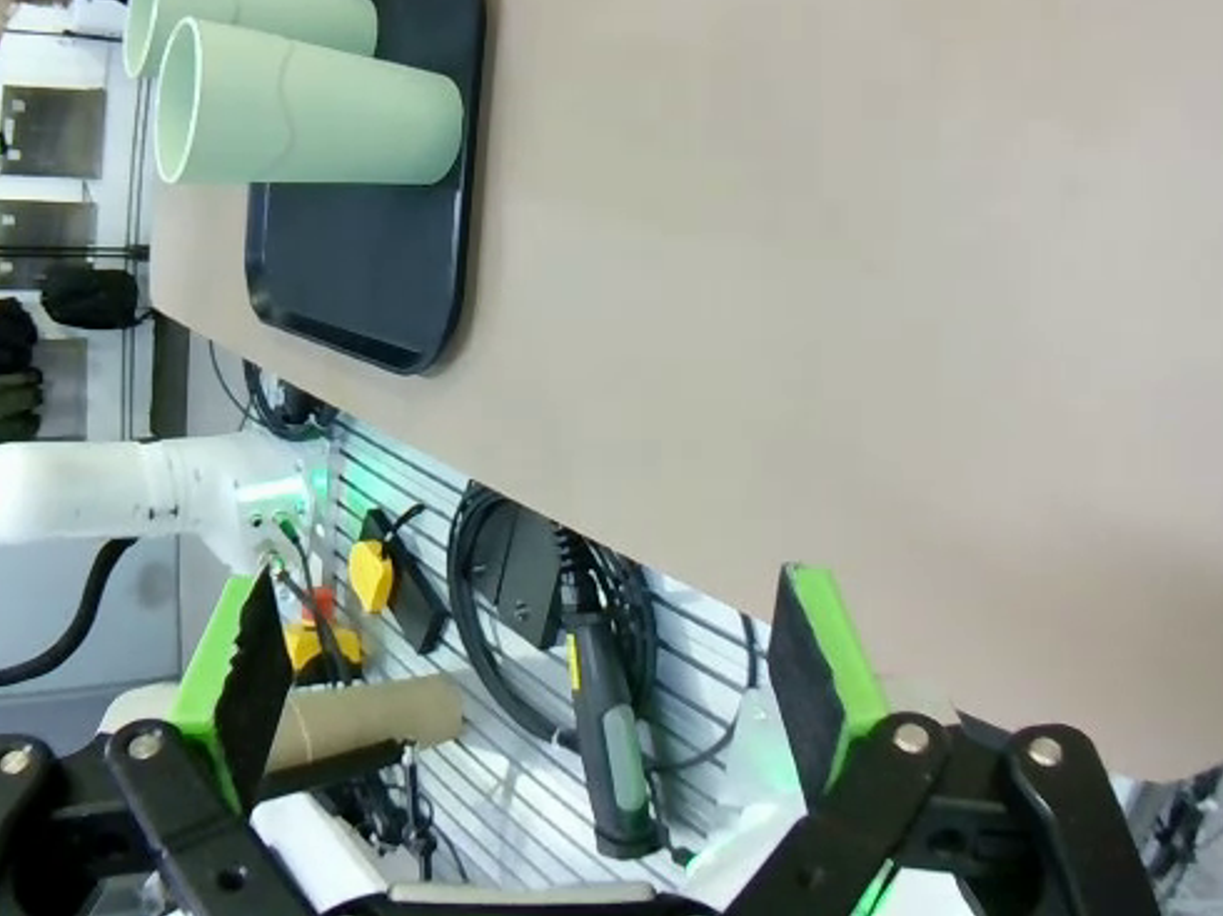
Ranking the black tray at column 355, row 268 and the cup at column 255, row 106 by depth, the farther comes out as the black tray.
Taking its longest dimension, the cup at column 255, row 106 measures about 173mm.
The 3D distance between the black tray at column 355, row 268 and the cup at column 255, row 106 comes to 206mm.
